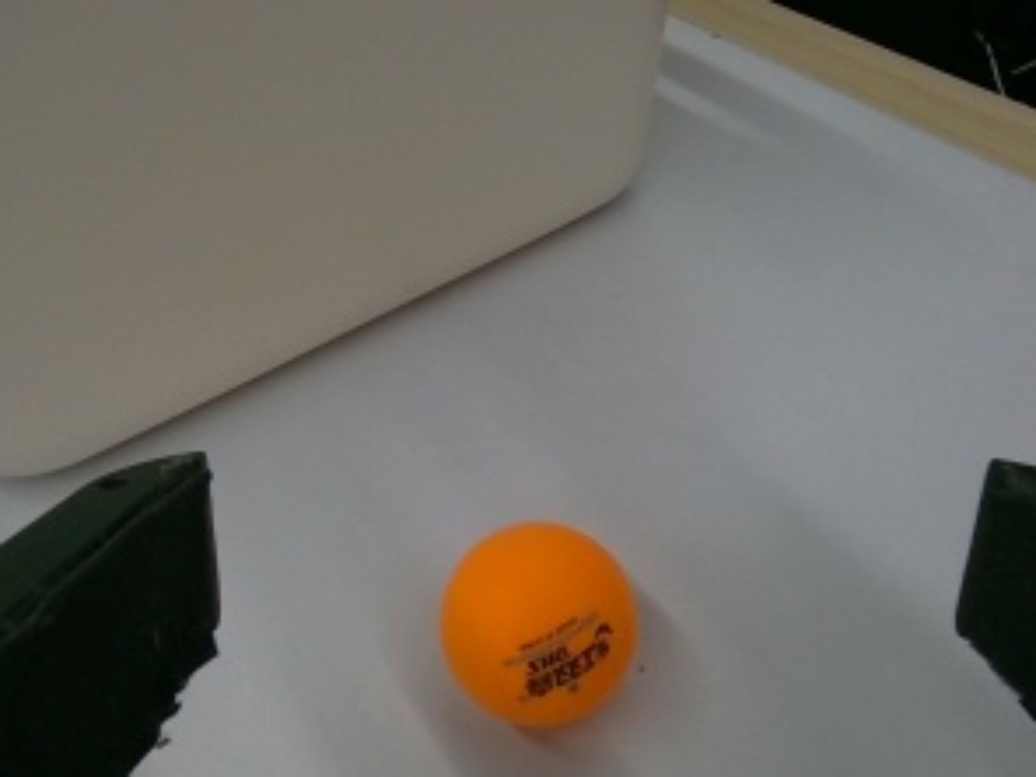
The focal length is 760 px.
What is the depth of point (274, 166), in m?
0.18
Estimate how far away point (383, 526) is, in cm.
19.4
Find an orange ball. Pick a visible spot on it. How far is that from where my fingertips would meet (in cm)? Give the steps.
Where the fingertips would meet: pixel (569, 478), depth ~ 11.2 cm
Orange ball: pixel (533, 621), depth ~ 13.8 cm
Ahead = object depth - fingertip depth = 13.8 - 11.2 = 2.6 cm
Right of the fingertips ~ -0.4 cm
Down from the fingertips ~ 2.8 cm
Straight-line distance = sqrt(ahead**2 + right**2 + down**2) = sqrt(2.6**2 + (-0.4)**2 + 2.8**2) = 3.8 cm
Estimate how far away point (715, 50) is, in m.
0.35
